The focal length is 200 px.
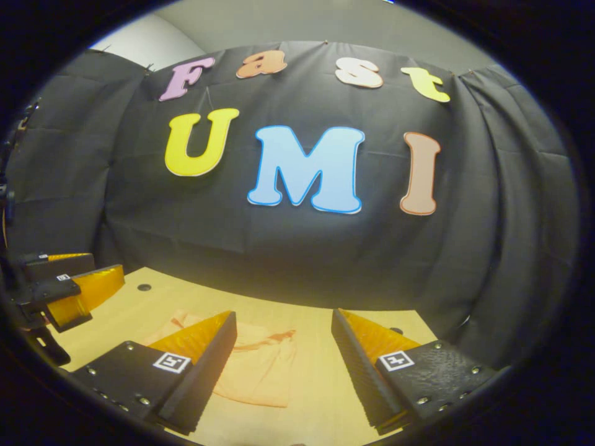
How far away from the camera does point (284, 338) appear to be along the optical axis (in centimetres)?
42.0

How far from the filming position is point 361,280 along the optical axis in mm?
597

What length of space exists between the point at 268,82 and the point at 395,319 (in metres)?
1.07

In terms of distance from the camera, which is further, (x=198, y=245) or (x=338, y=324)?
(x=198, y=245)

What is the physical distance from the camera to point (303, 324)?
19.39 inches

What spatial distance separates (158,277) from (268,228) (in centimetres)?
48.0

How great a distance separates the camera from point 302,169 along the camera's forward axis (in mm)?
592

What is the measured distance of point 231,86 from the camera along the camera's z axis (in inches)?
23.48

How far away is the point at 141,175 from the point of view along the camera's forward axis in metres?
0.63

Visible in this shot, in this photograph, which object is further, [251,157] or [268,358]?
[251,157]

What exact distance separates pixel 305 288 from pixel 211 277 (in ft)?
1.10

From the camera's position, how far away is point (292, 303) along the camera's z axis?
61.8cm

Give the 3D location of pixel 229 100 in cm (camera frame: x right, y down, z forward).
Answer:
(-25.5, -55.0, 60.0)

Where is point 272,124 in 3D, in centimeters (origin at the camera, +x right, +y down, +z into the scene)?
(-7.9, -37.9, 59.4)

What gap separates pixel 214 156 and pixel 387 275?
2.434 feet

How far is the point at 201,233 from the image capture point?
0.62 m

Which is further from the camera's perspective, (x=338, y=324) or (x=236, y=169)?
(x=236, y=169)
